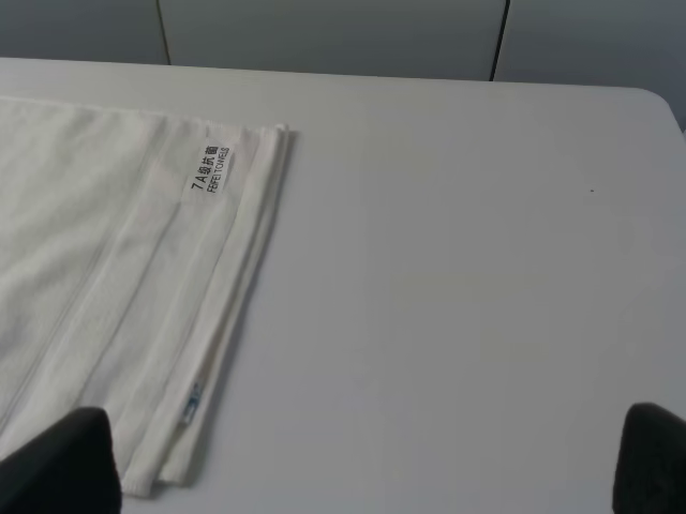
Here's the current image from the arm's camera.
Which lies at a shorter distance from the camera: the spot at (x=450, y=189) or the spot at (x=94, y=341)? The spot at (x=94, y=341).
Find the depth of the spot at (x=170, y=405). Use cm. 39.9 cm.
Tell me the distance from the camera to the spot at (x=179, y=307). Use cm. 45.0 cm.
